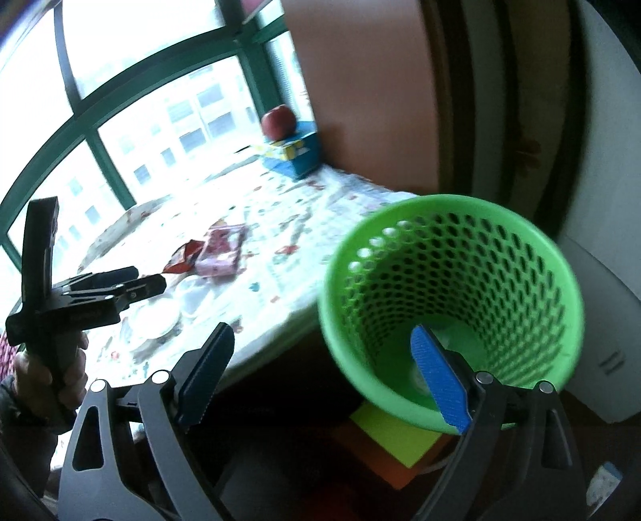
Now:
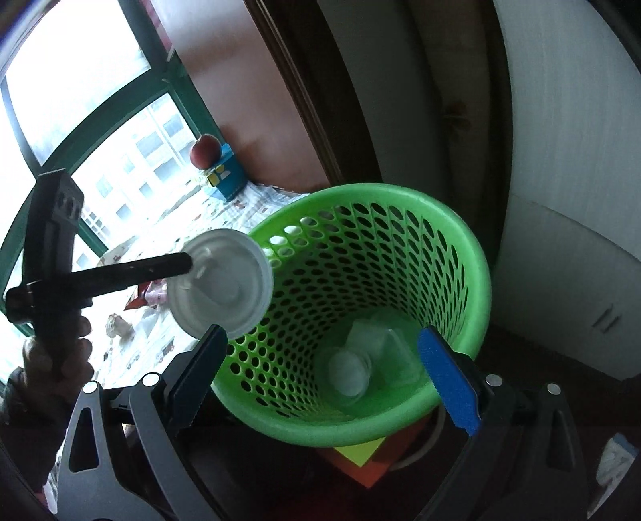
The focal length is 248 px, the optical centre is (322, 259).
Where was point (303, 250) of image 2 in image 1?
[406, 247]
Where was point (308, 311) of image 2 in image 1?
[387, 308]
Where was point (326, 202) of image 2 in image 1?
[439, 208]
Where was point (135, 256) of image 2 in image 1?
[168, 216]
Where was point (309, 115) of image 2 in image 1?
[444, 121]
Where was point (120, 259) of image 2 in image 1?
[149, 217]
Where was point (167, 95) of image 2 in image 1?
[234, 58]
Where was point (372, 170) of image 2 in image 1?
[469, 187]
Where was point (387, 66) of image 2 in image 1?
[488, 93]
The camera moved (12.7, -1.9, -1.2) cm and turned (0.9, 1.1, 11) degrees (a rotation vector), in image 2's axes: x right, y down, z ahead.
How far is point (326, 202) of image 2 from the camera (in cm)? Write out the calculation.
In image 1: (439, 208)
Lens distortion: too large to triangulate
Depth ~ 29.9 cm
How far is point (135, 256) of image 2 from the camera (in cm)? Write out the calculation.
In image 1: (168, 216)
Lens distortion: too large to triangulate
Depth ~ 63.3 cm
